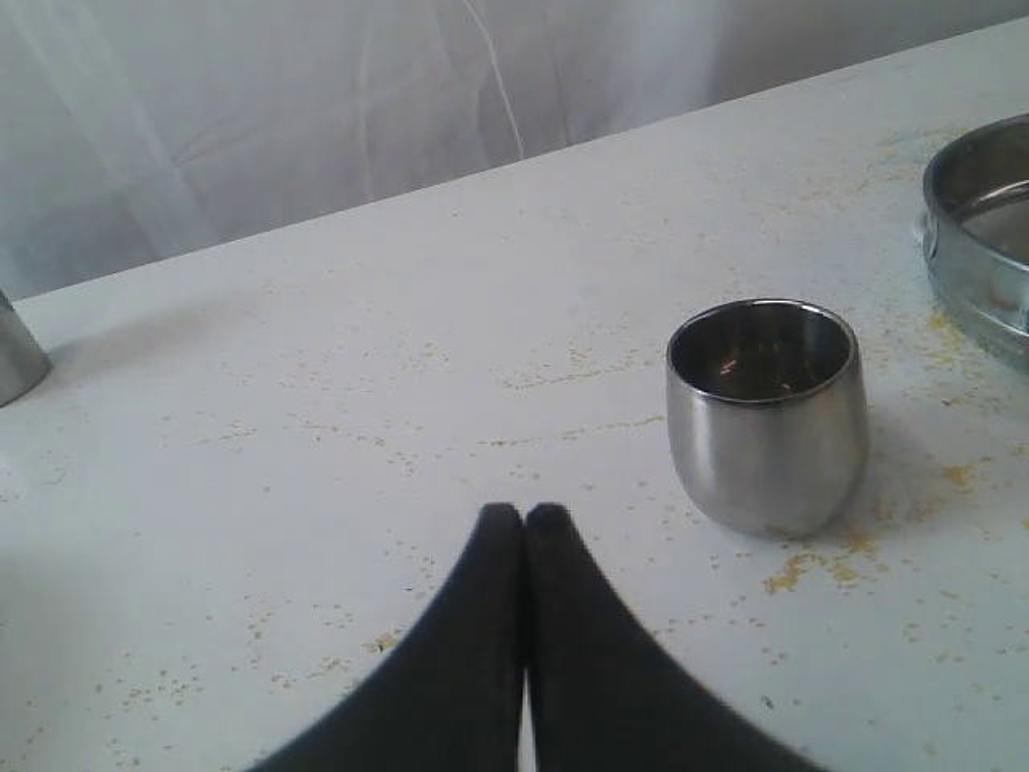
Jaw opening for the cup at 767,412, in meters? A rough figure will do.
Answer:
about 0.07 meters
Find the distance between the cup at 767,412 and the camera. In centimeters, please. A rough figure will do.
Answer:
about 27 centimeters
